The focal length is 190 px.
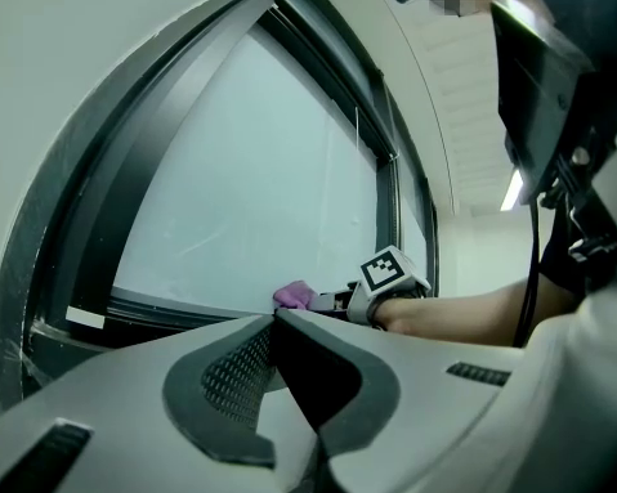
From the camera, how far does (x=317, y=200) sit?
48.6 centimetres

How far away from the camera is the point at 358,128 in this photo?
2.277ft

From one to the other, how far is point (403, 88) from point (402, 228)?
1.250 meters

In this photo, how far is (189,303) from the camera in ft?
0.794

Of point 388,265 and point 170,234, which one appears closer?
point 170,234

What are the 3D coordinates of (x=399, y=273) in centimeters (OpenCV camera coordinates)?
(12.2, 3.7, 25.8)

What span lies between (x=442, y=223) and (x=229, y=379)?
307.8cm

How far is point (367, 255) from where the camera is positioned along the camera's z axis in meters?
0.715

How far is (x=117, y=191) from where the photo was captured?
0.421 ft

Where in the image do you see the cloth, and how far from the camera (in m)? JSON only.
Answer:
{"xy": [294, 294], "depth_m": 0.367}

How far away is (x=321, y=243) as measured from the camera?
1.616ft

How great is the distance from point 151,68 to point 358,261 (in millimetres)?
690

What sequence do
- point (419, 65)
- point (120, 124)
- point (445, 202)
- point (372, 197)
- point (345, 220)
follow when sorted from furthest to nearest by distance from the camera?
point (445, 202)
point (419, 65)
point (372, 197)
point (345, 220)
point (120, 124)

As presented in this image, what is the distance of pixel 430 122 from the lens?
143.5cm

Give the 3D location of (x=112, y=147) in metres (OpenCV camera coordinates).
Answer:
(-0.196, -0.097, 0.120)

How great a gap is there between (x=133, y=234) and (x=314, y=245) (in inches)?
14.59

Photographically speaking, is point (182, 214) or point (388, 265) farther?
point (388, 265)

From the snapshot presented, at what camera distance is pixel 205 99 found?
9.78 inches
